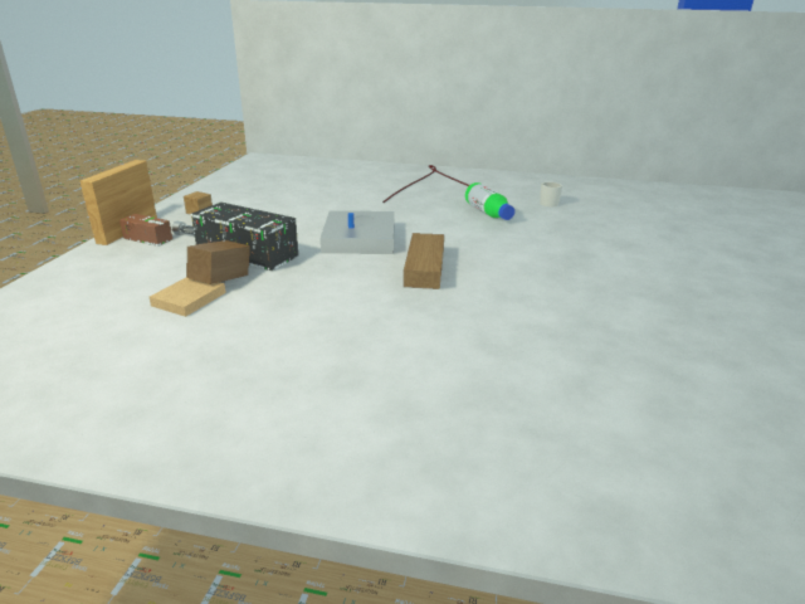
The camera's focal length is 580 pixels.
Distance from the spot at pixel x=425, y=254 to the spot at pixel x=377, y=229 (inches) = 5.4 in
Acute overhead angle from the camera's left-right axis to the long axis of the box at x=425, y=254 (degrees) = 84°
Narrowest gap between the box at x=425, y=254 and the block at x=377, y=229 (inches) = 1.2 in
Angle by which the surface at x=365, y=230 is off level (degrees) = 0°
